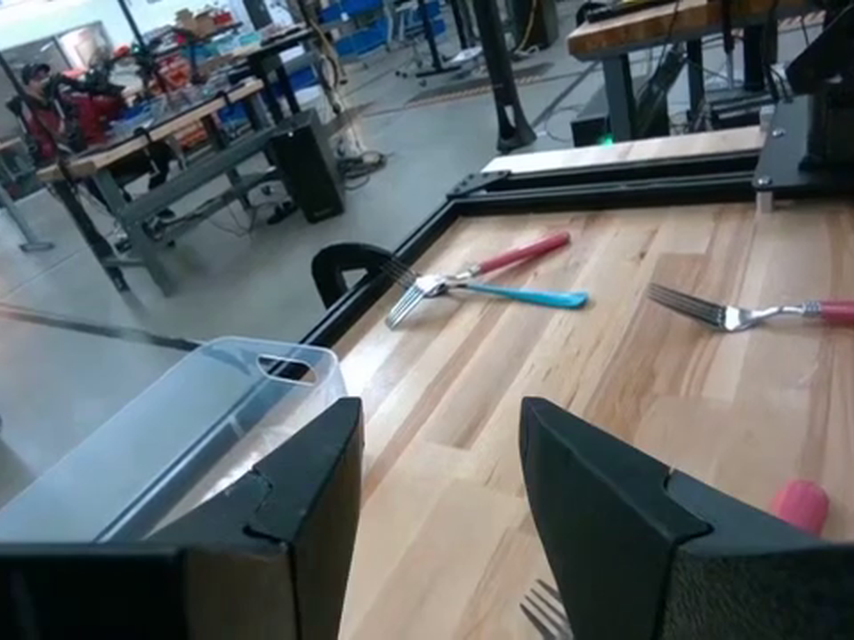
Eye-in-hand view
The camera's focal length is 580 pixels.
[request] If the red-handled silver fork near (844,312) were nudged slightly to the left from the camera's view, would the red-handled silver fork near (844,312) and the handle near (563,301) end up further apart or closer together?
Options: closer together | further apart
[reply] closer together
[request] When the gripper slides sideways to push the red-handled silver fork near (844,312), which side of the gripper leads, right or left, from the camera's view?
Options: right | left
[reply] right
